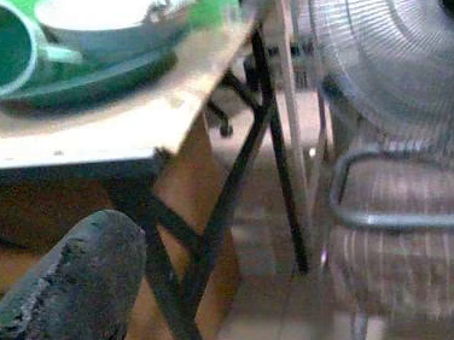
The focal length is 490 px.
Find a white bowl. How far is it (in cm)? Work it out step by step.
Location: (144, 24)
Opposite edges: (44, 27), (189, 10)
Apparent span = sqrt((189 - 44)^2 + (27 - 10)^2) = 146 px
Real span ≈ 13.3 cm
Distance from the camera = focal length * real span / apparent span = 490 * 13.3 / 146 = 44.6 cm
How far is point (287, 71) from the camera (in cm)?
95.0
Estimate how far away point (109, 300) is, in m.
0.081
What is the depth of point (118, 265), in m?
0.086
